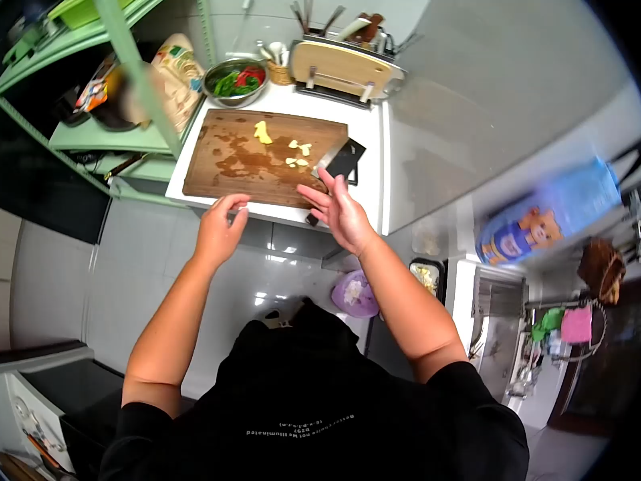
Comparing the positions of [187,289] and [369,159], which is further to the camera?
[369,159]

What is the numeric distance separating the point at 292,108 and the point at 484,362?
50.85 inches

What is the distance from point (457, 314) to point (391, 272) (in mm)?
492

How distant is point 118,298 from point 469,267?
165.7 centimetres

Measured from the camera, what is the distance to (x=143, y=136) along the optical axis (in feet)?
1.94

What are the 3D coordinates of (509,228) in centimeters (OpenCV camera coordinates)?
(29.6, -1.8, 29.9)

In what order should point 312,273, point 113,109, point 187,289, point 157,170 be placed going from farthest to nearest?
point 312,273 → point 157,170 → point 113,109 → point 187,289

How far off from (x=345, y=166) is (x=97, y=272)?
55.39 inches

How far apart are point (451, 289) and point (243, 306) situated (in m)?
0.93

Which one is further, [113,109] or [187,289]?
[113,109]

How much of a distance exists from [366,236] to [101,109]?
83.3 centimetres

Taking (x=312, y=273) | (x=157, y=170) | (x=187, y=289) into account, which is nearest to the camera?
(x=187, y=289)

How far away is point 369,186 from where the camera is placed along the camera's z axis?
68.2 centimetres

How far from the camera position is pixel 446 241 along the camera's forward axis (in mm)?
788

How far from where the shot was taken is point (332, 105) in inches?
28.79

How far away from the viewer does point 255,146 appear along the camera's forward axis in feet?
2.02

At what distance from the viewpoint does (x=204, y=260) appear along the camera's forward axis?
0.33 meters

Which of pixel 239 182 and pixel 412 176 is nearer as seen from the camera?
pixel 239 182

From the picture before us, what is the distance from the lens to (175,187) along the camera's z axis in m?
0.56

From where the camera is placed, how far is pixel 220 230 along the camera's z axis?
1.140 feet

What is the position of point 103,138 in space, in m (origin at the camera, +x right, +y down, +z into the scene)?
(-0.709, -0.345, 0.527)

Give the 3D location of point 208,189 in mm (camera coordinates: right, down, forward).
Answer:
(-285, -131, 577)

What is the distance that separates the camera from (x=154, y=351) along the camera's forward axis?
0.25m
